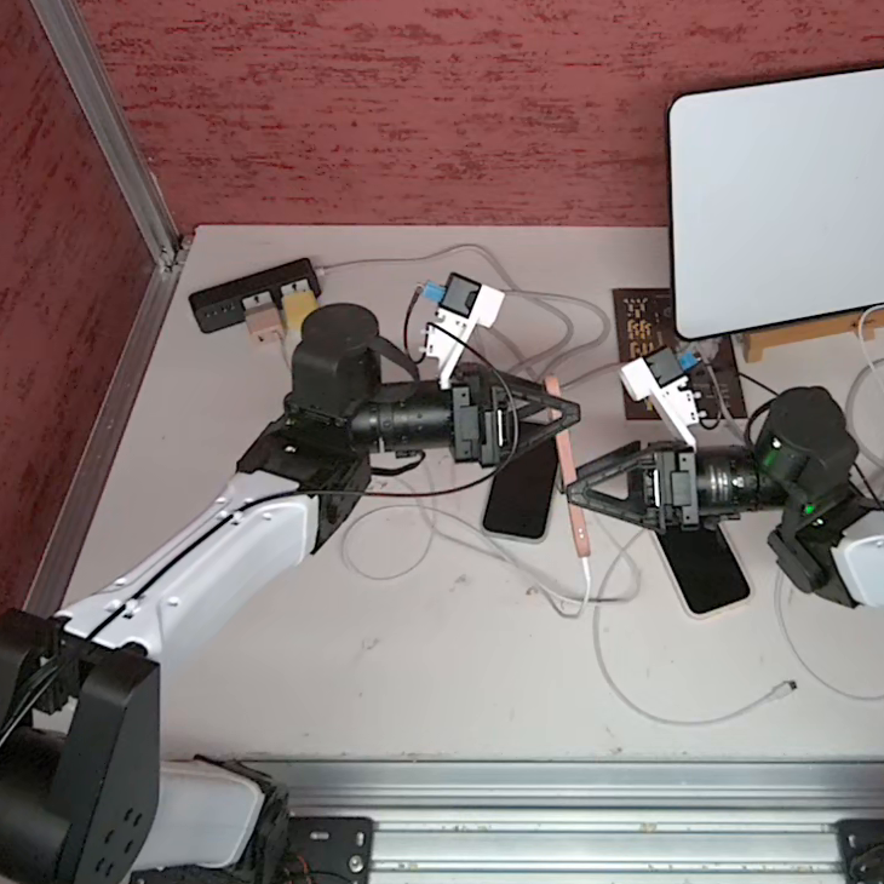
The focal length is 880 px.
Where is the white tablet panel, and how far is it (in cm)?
(838, 193), 105.9 cm
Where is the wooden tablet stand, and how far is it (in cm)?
(755, 345), 107.4 cm
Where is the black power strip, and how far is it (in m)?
(221, 306), 1.115 m
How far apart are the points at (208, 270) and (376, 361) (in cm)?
64.3
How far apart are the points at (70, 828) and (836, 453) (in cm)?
51.8
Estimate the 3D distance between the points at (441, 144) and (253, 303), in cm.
31.6
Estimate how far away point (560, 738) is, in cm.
82.7
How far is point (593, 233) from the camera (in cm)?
125.1
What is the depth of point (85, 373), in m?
1.075
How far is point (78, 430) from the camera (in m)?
1.050
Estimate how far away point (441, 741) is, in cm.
82.6
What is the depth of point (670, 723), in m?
0.837
